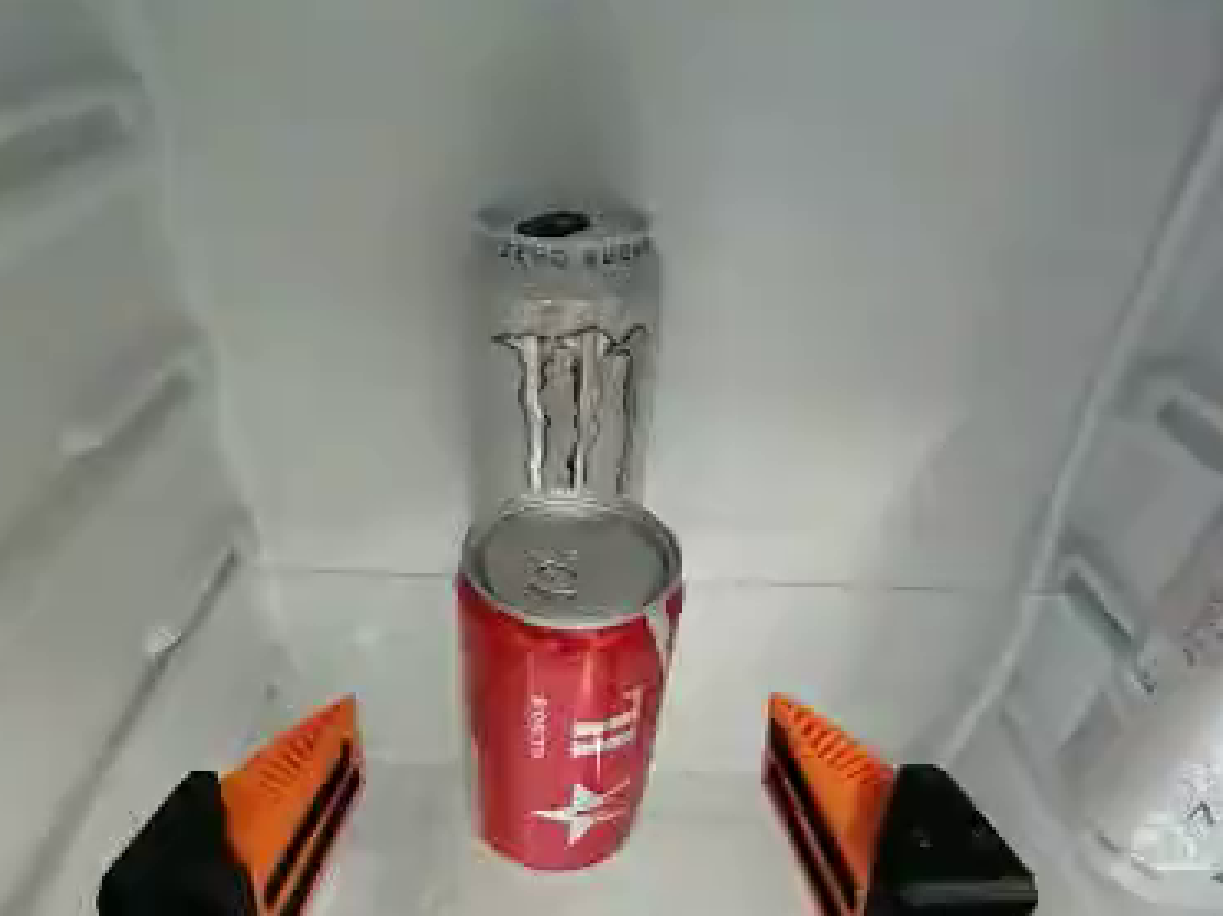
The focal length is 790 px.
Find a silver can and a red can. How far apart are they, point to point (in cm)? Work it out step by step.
Silver can: at (565, 324), depth ≈ 23.5 cm
Red can: at (571, 581), depth ≈ 18.1 cm
Difference across the image ≈ 7.7 cm
Depth difference = 23.5 − 18.1 = 5.4 cm
Total distance = √(difference across the image² + depth difference²) = √(7.7² + 5.4²) = 9.4 cm
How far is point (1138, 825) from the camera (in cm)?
21.9
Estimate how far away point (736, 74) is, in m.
0.257
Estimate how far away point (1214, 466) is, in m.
0.274
